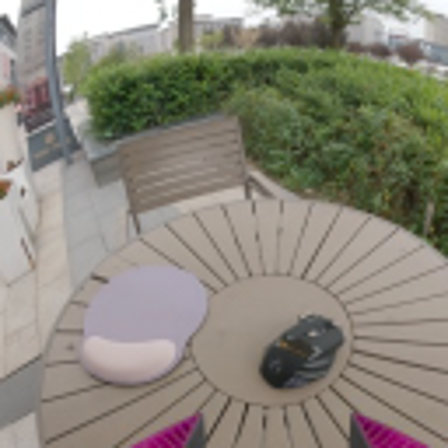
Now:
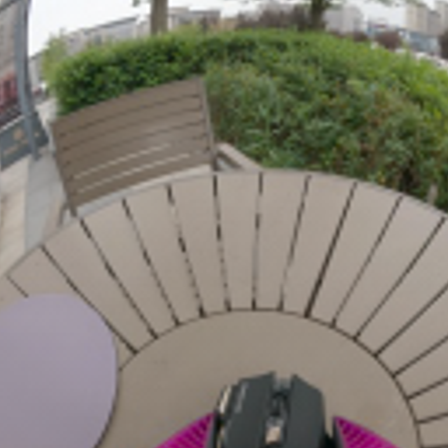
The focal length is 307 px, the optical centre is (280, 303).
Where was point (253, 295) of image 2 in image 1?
[276, 269]
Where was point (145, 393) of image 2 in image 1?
[222, 309]
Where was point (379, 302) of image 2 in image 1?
[341, 274]
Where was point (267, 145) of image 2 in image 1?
[289, 163]
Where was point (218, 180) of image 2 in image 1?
[256, 205]
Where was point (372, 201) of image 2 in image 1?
[350, 220]
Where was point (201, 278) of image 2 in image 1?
[248, 260]
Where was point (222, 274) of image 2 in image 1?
[260, 259]
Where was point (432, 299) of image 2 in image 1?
[373, 274]
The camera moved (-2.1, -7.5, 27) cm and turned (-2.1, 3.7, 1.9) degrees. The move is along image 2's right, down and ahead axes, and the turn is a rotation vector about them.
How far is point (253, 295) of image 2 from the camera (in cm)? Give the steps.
Same point in image 1: (276, 269)
Lens distortion: small
Without the rotation = (276, 269) rotated by (2.1, -3.7, -1.9) degrees = (255, 258)
Shift in y = 258 − 295 = -37 px
Pixels from centre = 258 − 303 = -45 px
Depth = (focal length × move down − pixels from centre × move ahead) ÷ shift = (307 × (-7.5) − (-45) × 27) ÷ (-37) = (-2302.5 − (-1215)) ÷ (-37) = -1087.5 ÷ (-37) = 29.4 cm
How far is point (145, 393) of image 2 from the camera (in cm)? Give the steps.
Same point in image 1: (222, 309)
Lens distortion: too large to triangulate
Depth ≈ 21.6 cm
